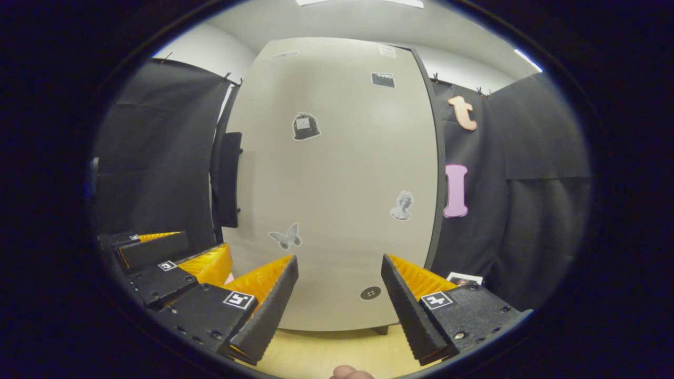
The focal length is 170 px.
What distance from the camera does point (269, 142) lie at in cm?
24.5

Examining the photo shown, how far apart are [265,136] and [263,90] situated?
0.390ft

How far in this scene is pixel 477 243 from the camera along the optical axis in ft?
2.152

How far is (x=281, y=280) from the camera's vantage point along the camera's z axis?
104mm

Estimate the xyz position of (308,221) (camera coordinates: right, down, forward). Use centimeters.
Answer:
(-4.7, 5.0, 25.3)

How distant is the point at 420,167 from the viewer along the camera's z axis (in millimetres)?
251

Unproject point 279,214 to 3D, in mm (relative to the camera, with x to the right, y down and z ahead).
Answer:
(-92, 37, 250)

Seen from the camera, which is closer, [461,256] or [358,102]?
[358,102]

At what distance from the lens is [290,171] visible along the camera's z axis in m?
0.248

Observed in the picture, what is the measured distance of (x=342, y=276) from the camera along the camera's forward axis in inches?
10.29

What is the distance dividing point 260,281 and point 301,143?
0.219 m

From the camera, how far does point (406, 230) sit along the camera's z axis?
25.7 cm

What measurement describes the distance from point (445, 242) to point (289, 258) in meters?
0.842

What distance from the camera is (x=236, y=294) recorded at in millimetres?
65

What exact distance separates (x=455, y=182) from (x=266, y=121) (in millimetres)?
842

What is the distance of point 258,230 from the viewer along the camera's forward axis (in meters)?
0.249

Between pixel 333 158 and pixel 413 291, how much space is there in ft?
0.717

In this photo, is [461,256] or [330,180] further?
[461,256]

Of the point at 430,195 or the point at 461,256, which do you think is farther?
the point at 461,256

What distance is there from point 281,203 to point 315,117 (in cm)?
16.6

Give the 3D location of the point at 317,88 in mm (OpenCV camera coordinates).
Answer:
(-37, -212, 243)
